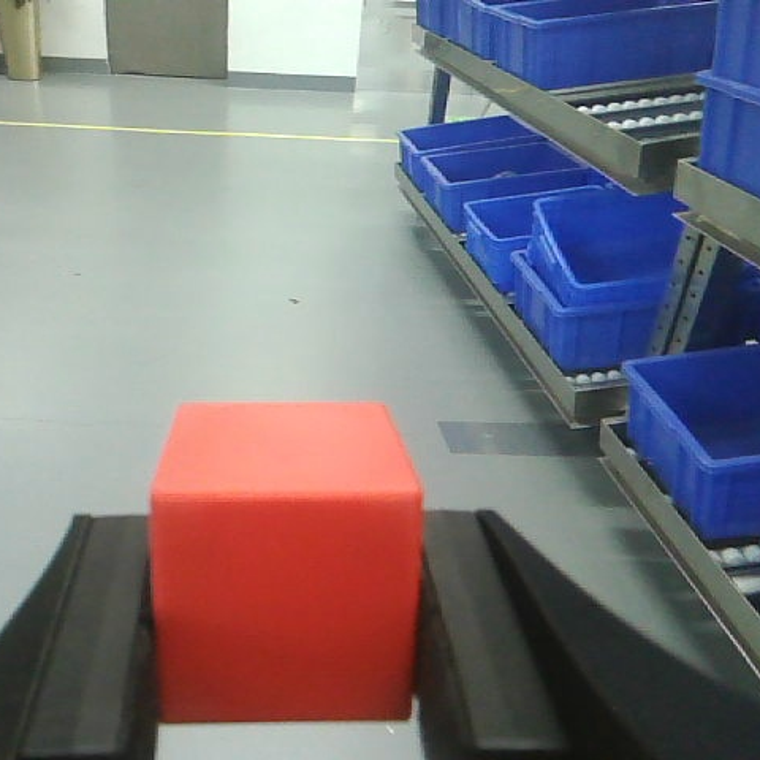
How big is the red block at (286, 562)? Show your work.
Physical size ≈ 4.3 cm
Opposite edges: (286, 404), (286, 719)
Size in the image = 719 - 404 = 315 px
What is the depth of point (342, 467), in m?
0.100
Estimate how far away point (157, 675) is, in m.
0.101
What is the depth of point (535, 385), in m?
2.084
